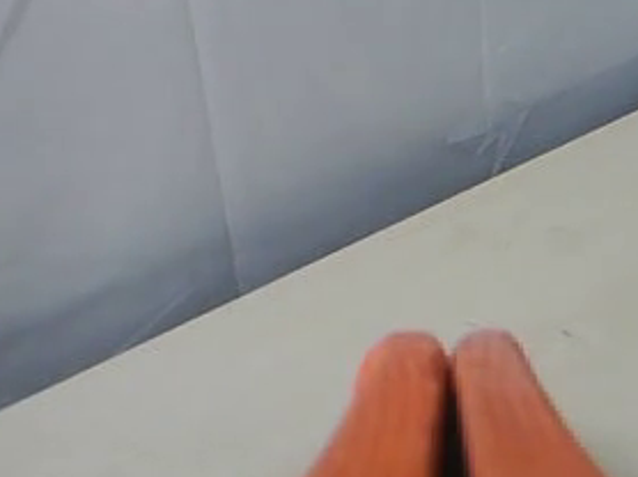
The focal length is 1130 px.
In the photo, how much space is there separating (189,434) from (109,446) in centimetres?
4.7

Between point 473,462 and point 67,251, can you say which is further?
point 67,251

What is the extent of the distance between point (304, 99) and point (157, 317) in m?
0.192

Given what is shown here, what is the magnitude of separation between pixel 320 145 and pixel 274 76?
76mm

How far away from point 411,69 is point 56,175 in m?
0.284

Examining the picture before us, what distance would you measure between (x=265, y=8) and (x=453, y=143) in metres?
0.235

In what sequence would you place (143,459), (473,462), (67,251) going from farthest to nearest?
(67,251) > (143,459) > (473,462)

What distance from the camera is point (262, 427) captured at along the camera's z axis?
0.711 meters

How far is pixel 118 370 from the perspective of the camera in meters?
0.767

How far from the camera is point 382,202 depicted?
36.43 inches

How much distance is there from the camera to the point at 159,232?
0.820 meters

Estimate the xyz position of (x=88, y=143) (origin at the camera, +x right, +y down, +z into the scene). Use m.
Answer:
(-0.150, -0.063, 0.756)

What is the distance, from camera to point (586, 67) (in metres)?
0.985

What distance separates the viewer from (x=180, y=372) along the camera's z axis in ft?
2.490

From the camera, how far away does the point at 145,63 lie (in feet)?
2.460

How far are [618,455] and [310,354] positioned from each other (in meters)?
0.210

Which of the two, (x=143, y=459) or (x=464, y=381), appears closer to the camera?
(x=464, y=381)

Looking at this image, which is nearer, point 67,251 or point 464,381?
point 464,381

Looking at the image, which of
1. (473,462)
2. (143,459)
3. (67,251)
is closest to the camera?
(473,462)

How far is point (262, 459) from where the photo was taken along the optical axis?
69.0 centimetres

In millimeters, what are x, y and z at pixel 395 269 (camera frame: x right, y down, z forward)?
(56, 23, 828)

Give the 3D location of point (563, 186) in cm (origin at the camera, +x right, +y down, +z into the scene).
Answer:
(19.7, -4.1, 89.9)

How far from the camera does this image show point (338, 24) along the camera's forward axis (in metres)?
0.816
